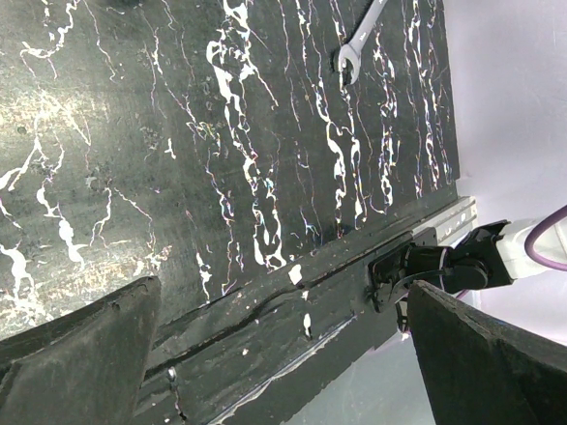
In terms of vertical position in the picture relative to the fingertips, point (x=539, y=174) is further up.
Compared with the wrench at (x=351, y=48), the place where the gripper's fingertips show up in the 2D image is lower.
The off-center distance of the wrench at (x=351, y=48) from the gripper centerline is 78 mm right.
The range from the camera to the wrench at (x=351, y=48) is 502 mm.
